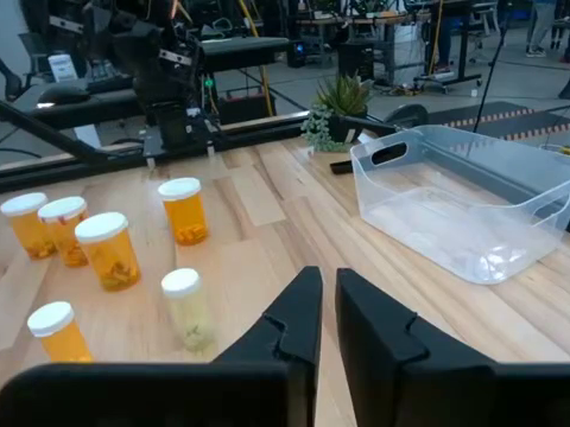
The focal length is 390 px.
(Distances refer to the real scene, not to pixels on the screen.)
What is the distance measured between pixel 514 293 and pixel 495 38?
5605 mm

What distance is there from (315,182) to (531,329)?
0.348 m

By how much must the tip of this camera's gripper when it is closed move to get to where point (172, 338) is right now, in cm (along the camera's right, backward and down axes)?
(-10.7, -21.2, 8.5)

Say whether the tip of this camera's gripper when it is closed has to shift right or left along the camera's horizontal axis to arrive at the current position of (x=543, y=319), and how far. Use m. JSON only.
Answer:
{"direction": "right", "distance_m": 0.189}

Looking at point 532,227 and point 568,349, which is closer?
point 568,349

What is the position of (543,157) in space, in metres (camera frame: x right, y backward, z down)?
(0.262, -0.380, -0.057)

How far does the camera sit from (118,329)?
337 millimetres

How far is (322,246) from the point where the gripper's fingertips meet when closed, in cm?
31.1

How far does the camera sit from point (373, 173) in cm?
54.6

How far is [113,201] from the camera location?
1.929 feet

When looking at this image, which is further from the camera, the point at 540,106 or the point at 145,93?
the point at 540,106

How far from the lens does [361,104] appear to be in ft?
2.139

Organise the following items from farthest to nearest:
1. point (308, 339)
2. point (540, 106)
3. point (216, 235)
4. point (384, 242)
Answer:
point (540, 106), point (216, 235), point (384, 242), point (308, 339)

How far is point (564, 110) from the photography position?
136.17 inches

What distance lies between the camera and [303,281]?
94mm

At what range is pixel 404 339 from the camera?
0.064 metres

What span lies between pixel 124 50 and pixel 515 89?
4599 mm

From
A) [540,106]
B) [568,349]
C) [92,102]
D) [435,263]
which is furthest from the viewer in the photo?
[540,106]

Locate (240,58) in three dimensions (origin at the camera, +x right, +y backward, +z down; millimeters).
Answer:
(-133, -1159, -467)

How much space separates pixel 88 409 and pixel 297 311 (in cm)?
4.5

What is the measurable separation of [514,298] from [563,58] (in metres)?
5.873

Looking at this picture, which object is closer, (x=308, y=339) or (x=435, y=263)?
(x=308, y=339)

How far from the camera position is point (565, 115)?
130.92 inches

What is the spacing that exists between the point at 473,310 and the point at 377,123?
0.376 meters

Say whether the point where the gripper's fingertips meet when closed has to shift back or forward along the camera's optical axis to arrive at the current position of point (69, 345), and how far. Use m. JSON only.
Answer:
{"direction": "forward", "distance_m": 0.162}

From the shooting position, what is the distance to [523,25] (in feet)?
15.831

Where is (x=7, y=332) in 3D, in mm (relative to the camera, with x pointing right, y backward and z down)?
(-249, -348, 107)
